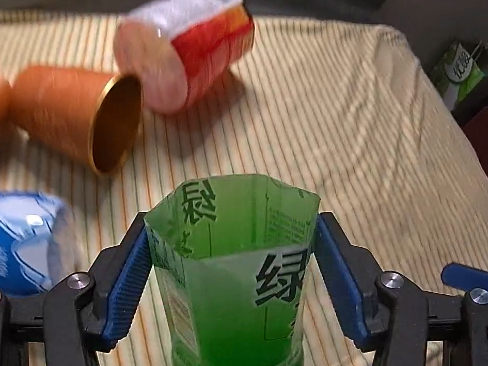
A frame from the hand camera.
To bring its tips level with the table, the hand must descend 8 cm.
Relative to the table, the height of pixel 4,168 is 0 cm.
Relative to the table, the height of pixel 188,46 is 7 cm.
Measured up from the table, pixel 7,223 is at 7 cm.
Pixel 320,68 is 0 cm above the table.
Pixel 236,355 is 9 cm above the table.
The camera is 21 cm above the table.
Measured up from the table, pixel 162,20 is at 8 cm.
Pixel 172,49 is 7 cm above the table.
